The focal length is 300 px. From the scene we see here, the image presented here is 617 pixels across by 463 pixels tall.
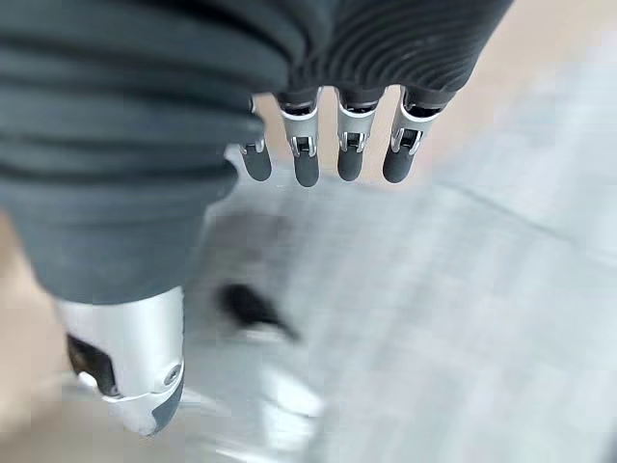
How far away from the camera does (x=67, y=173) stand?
0.042 meters

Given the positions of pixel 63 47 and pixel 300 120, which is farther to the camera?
pixel 300 120

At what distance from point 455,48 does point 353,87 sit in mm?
25

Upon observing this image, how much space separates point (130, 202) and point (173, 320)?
0.034 metres

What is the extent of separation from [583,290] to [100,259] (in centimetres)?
86.0

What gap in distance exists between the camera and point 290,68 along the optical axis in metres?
0.064

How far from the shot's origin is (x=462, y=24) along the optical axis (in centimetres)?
6.8

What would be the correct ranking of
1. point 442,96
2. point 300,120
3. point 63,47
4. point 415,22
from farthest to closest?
point 300,120 → point 442,96 → point 415,22 → point 63,47

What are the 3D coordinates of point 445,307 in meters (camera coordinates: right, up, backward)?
(0.319, -0.127, -0.636)

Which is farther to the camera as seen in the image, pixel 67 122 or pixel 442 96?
pixel 442 96

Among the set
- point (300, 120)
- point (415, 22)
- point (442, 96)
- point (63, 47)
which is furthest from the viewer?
point (300, 120)

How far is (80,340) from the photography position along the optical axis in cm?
6.1

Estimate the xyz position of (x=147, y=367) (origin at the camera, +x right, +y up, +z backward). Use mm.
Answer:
(-33, -28, -70)

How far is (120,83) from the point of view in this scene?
0.131 feet

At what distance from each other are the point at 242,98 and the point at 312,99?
8.0cm

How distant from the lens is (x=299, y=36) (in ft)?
0.186

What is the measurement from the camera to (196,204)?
0.055m

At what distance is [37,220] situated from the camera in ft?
0.147

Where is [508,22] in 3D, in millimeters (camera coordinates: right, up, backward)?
(167, 173, -233)

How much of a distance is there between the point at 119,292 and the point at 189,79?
0.122ft

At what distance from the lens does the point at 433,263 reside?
63.9 centimetres

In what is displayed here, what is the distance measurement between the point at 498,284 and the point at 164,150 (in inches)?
29.19

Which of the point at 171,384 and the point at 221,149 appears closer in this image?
the point at 221,149
